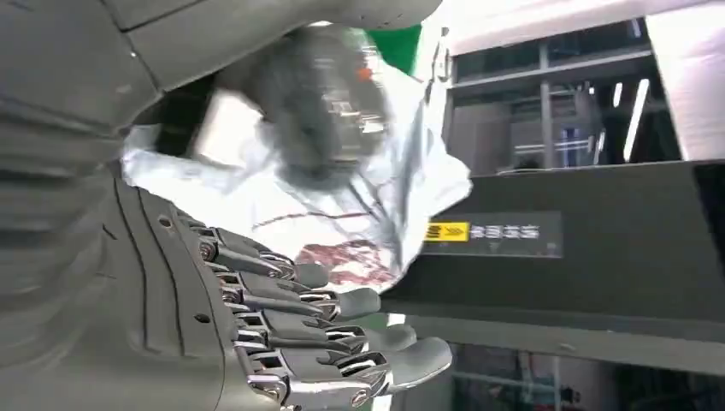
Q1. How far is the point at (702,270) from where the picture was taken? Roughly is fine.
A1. 28 cm or so.

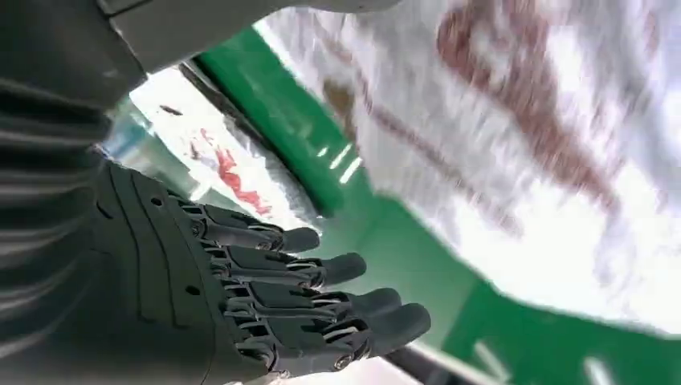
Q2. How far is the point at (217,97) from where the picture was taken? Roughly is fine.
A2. 26 cm or so.

